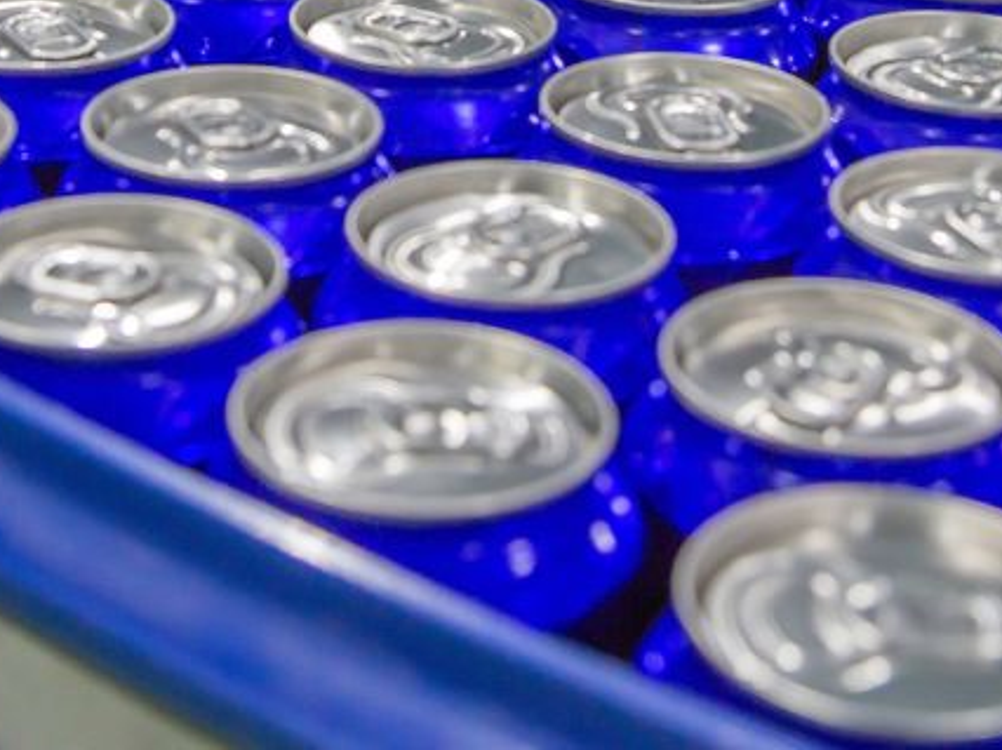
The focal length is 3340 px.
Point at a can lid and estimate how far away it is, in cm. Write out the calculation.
Position in the image: (419, 424)
Opposite edges: (226, 419), (617, 424)
Span in the image = sqrt((617 - 226)**2 + (424 - 419)**2) = 391 px
Physical span ~ 5.3 cm
Distance = focal length * physical span / span in the image = 3340 * 5.3 / 391 = 45.3 cm
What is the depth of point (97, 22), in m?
0.576
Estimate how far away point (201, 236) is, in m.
0.498
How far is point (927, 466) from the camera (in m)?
0.442
